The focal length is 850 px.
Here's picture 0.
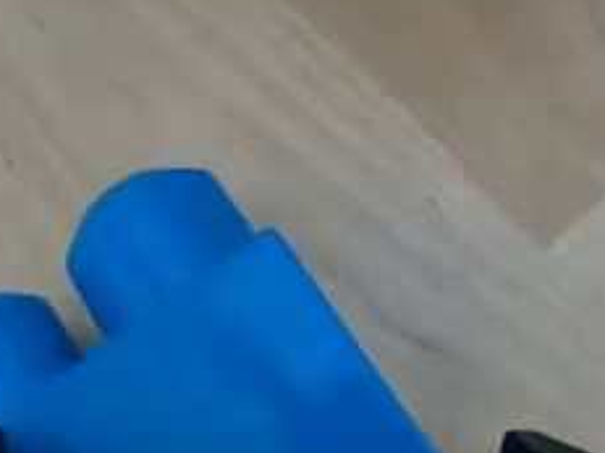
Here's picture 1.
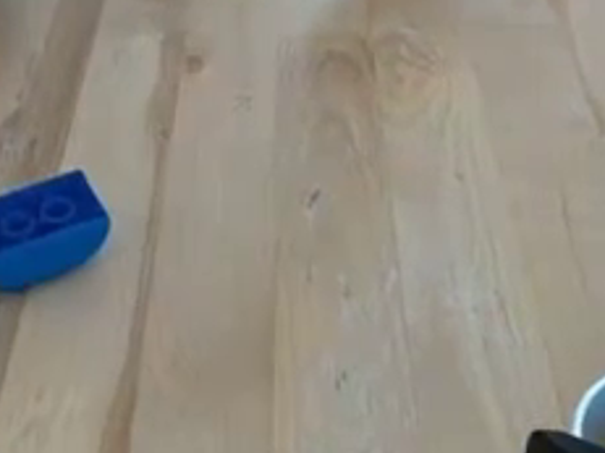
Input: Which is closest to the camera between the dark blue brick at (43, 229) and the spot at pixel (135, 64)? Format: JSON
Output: {"result": "dark blue brick at (43, 229)"}
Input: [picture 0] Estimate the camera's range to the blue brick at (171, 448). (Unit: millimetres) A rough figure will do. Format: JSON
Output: {"result_mm": 100}
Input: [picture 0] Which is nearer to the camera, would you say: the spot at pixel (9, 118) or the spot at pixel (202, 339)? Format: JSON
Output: {"result": "spot at pixel (202, 339)"}
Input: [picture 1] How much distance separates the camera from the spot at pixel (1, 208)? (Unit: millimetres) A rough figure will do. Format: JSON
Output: {"result_mm": 311}
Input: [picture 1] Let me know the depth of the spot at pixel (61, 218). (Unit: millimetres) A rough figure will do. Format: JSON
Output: {"result_mm": 313}
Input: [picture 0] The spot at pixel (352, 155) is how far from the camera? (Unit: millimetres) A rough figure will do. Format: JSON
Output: {"result_mm": 134}
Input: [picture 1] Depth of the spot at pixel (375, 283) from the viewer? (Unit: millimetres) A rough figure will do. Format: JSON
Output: {"result_mm": 324}
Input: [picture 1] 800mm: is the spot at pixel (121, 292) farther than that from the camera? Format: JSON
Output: {"result": false}
